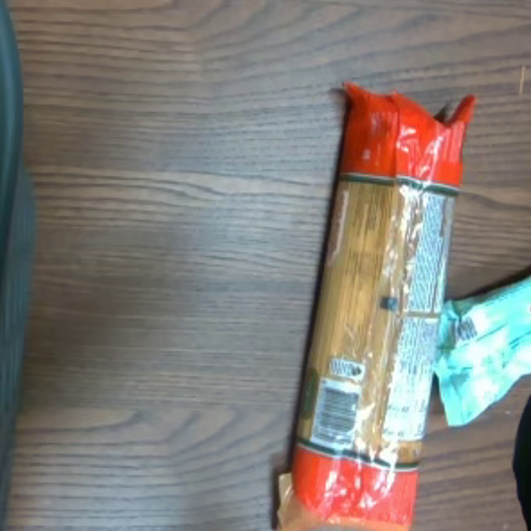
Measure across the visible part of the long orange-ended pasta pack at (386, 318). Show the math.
True size ≈ 7.7 cm
Edges: (317, 308), (438, 326)
Apparent size = √((438 - 317)² + (326 - 308)²) = 122 px
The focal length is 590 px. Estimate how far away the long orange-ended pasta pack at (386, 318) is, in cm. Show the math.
Distance = focal length × true size / apparent size = 590 × 7.7 / 122 = 37.2 cm
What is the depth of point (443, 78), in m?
0.411
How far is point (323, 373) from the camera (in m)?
0.386
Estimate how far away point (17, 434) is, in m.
0.392
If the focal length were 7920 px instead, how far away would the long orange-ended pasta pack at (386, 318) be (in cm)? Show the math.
Distance = focal length × true size / apparent size = 7920 × 7.7 / 122 = 499.9 cm
